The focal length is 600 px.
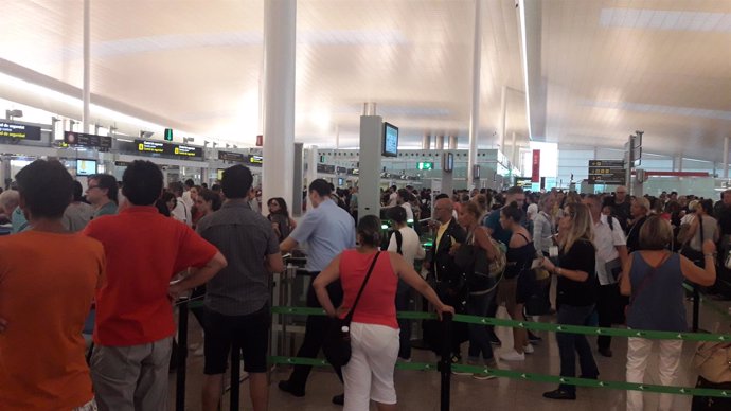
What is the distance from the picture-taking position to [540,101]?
34.8 metres

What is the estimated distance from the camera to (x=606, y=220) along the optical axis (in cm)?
662

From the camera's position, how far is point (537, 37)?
21.5m

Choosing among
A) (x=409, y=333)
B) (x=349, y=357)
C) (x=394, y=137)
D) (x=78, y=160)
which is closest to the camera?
(x=349, y=357)

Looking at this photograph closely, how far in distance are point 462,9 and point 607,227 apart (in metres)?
15.0

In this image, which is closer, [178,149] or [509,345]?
[509,345]

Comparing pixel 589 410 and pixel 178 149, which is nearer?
pixel 589 410

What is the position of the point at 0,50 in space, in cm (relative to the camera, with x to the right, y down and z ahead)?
(-1397, -594, 2281)

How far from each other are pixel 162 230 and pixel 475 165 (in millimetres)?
18257

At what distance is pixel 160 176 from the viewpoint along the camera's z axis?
296 cm

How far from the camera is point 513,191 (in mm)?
8742

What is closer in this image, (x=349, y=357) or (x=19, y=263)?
(x=19, y=263)

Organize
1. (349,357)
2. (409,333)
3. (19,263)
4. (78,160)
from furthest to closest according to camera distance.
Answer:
1. (78,160)
2. (409,333)
3. (349,357)
4. (19,263)

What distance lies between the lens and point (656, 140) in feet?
161

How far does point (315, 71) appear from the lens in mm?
29359

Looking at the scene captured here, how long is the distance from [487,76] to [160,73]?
16167 mm

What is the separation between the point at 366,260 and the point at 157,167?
125 centimetres

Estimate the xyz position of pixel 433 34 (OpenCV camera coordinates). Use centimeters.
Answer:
(261, -653, 2277)

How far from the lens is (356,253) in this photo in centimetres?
349

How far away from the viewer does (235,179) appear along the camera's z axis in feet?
12.0

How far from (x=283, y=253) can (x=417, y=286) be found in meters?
2.08

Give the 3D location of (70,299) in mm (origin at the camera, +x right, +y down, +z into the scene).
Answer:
(-1092, 347, 2207)

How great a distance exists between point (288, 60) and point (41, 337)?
6.10 metres
